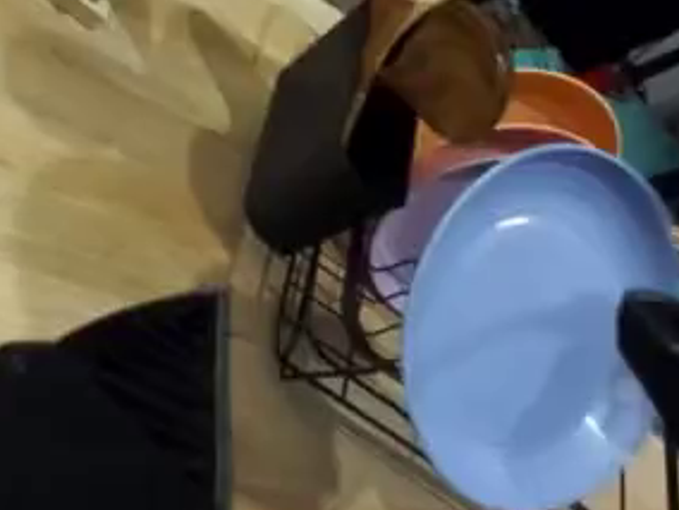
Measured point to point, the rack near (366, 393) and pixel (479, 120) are 27.3 cm apart.
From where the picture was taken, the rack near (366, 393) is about 63.7 cm away.
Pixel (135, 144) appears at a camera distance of 53.5 cm.
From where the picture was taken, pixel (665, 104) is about 429.6 cm away.
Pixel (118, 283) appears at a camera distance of 49.4 cm.
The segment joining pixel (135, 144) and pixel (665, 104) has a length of 415.4 cm.
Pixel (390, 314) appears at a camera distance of 68.8 cm.
